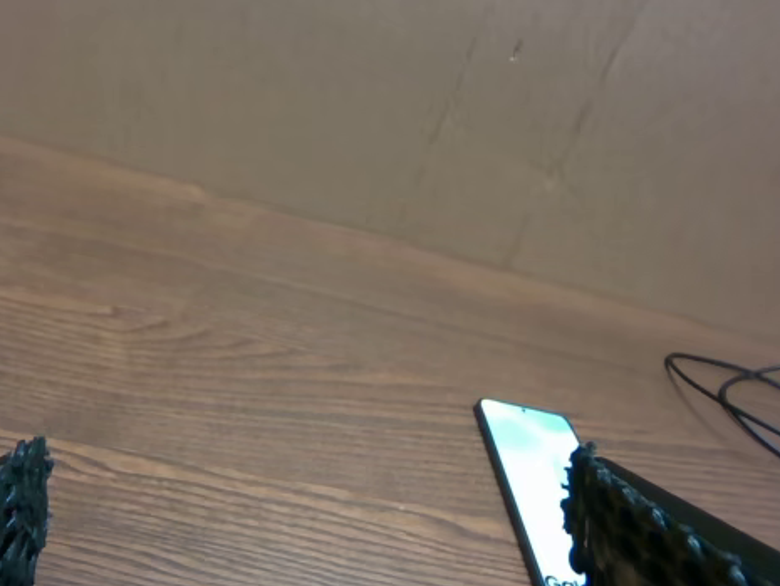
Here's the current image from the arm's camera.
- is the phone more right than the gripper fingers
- yes
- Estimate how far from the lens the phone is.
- 385 mm
